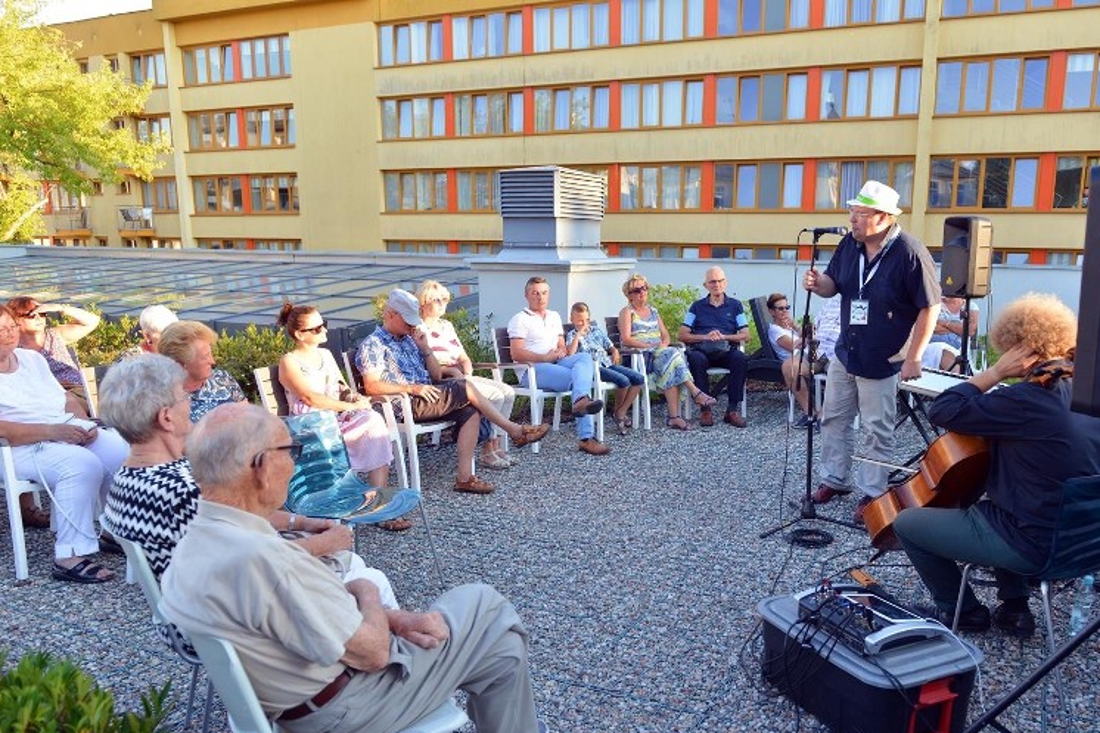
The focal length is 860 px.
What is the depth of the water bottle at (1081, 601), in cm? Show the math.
Opposite edges: (1085, 575), (1078, 632)
True size ~ 25.1 cm
Size in pixels = sqrt((1085 - 1078)**2 + (632 - 575)**2) = 57 px
Distance = focal length * true size / size in pixels = 860 * 25.1 / 57 = 378.7 cm
